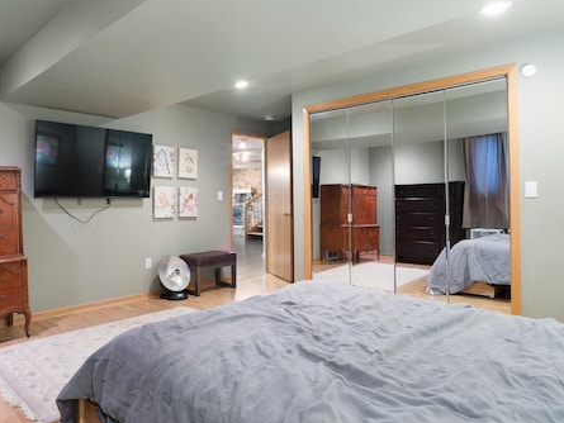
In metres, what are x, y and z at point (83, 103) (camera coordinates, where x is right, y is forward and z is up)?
(-1.94, 3.47, 1.06)

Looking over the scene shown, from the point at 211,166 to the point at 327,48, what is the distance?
3187 millimetres

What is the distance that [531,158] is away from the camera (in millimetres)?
3280

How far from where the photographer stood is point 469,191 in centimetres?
374

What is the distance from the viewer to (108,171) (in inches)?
158

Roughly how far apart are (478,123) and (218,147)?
10.6ft

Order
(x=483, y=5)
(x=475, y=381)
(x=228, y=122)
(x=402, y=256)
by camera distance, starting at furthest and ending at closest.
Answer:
(x=228, y=122), (x=402, y=256), (x=483, y=5), (x=475, y=381)

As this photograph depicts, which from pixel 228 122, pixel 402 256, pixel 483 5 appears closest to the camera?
pixel 483 5

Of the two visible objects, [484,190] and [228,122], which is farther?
[228,122]

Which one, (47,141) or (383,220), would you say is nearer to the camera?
(47,141)

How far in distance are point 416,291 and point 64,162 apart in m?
3.82

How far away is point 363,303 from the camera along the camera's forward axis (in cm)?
207

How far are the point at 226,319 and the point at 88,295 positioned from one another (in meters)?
3.00

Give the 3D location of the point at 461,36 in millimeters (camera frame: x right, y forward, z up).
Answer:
(1423, 3173, 1411)

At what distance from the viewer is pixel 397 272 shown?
4.14 meters

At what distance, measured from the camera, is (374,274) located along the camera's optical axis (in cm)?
432

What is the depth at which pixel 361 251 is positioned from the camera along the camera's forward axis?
14.6 feet

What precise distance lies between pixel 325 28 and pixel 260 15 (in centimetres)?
40

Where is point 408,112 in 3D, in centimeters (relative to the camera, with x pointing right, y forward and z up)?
(127, 399, 102)

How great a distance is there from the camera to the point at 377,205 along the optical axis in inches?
169

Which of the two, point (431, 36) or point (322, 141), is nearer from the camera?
point (431, 36)

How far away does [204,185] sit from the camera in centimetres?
525

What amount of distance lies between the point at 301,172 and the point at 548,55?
2385mm
